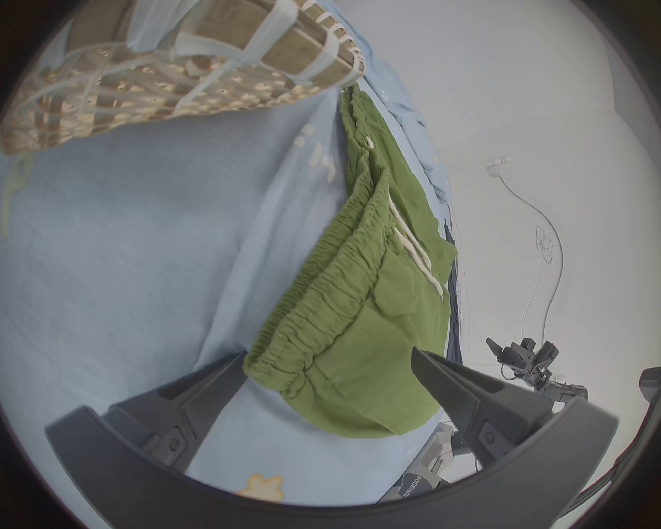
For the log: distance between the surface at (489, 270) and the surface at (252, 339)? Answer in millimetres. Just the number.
1172
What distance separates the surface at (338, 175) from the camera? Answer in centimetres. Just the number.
15.4
